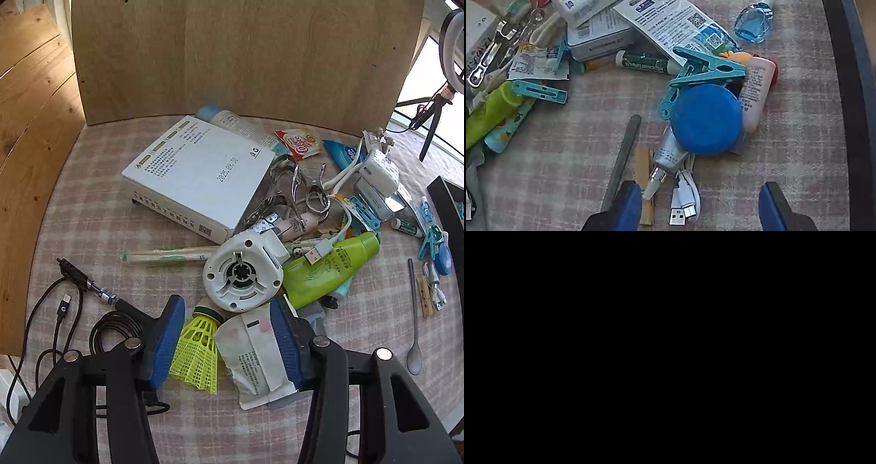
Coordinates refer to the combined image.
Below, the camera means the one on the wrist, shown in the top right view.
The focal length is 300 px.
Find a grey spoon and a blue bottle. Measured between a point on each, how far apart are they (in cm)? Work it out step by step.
Grey spoon: pixel (620, 160), depth ~ 24.1 cm
Blue bottle: pixel (755, 19), depth ~ 25.1 cm
Gap in the image plane ~ 16.6 cm
Depth gap = 25.1 - 24.1 = 1.0 cm
Straight-line distance = sqrt(gap in the image plane**2 + depth gap**2) = sqrt(16.6**2 + 1.0**2) = 16.6 cm
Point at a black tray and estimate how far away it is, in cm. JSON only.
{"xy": [848, 77], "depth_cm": 20.4}
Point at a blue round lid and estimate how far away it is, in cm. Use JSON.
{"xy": [705, 119], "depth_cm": 20.1}
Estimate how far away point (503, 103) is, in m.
0.233
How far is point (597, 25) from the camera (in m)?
0.258
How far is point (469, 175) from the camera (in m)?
0.247
